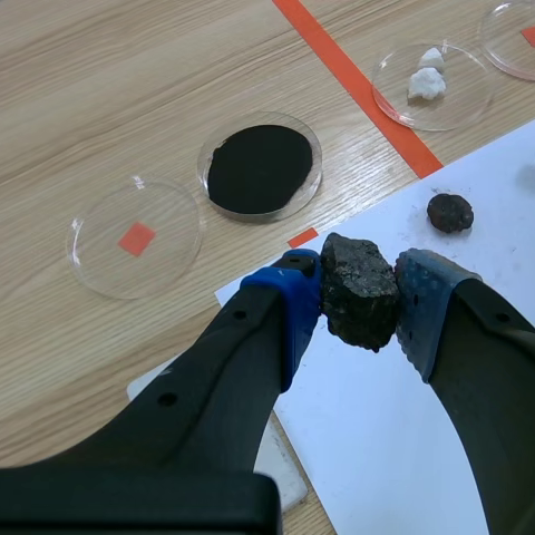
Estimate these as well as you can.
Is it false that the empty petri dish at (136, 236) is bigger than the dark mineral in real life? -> No.
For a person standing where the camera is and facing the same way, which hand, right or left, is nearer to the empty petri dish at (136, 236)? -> Left.
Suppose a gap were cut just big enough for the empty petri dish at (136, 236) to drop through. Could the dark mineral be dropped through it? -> Yes.
